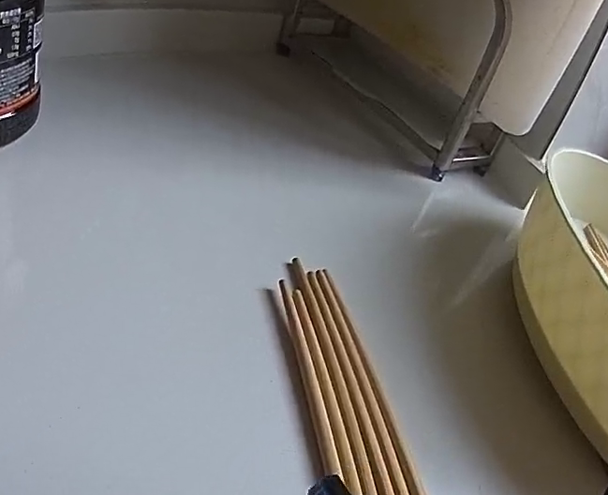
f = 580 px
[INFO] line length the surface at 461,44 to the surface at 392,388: 11 in
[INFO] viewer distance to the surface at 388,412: 10 in
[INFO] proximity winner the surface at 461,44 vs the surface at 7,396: The surface at 7,396
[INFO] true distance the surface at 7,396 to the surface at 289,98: 14 in
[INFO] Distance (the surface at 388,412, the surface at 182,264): 5 in
